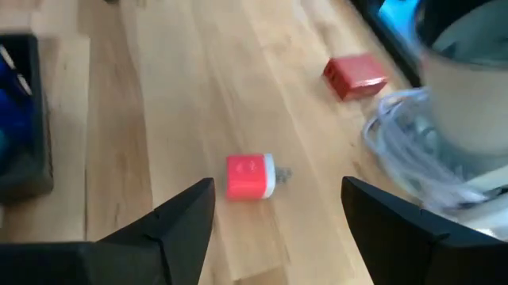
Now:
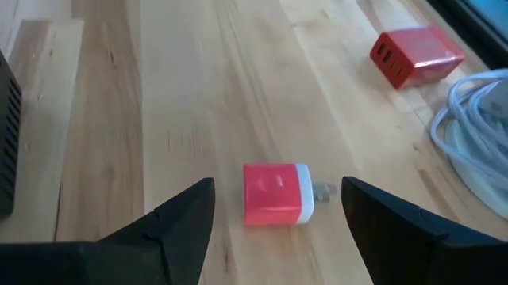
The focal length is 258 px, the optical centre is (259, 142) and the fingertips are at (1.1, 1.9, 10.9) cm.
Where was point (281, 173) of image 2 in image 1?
[253, 161]
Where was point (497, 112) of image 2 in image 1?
[405, 121]
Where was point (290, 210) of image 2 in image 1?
[259, 188]
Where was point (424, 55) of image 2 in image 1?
[360, 77]
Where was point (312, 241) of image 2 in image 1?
[274, 209]
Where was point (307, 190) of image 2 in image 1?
[271, 173]
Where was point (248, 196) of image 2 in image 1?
[230, 179]
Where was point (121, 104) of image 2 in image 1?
[127, 109]
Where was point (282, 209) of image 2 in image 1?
[253, 187]
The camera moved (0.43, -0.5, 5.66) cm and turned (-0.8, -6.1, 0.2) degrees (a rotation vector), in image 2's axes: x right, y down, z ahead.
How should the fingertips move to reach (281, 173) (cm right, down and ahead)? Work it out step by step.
Match in image 1: (253, 161)
Lens distortion: small
Corrected for the turn = (253, 161) rotated by (0.8, 6.1, -0.2) degrees = (281, 157)
Shift in y = 157 - 173 = -16 px
Pixels from centre = 157 - 142 = 15 px
Depth = (focal length * move down - pixels from centre * move ahead) / shift = (258 * (-0.5) - 15 * 5.66) / (-16) = (-129 - 84.9) / (-16) = -213.9 / (-16) = 13.4 cm
Right of the camera = (x - centre x) * depth / focal length = (281 - 259) * 13.4 / 258 = 1.1 cm
Down from the camera = (y - centre y) * depth / focal length = (173 - 142) * 13.4 / 258 = 1.6 cm
From the fingertips = (right, down, depth) - fingertips = (1.1, 1.6, 13.4) - (1.1, 1.9, 10.9) = (0.0, -0.3, 2.5) cm
Between the fingers? no
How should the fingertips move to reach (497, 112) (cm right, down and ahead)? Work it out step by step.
Match in image 1: (405, 121)
Lens distortion: small
Corrected for the turn = (405, 121) rotated by (0.8, 6.1, -0.2) degrees = (444, 115)
Shift in x = 444 - 497 = -53 px
Pixels from centre = 444 - 259 = 185 px
Depth = (focal length * move right - pixels from centre * move ahead) / shift = (258 * 0.43 - 185 * 5.66) / (-53) = (110.94 - 1047.1) / (-53) = -936.16 / (-53) = 17.7 cm
Right of the camera ~ 16.5 cm
Down from the camera ~ -2.1 cm
From the fingertips = (right, down, depth) - fingertips = (16.5, -2.1, 17.7) - (1.1, 1.9, 10.9) = (15.4, -4.0, 6.8) cm
Between the fingers? no
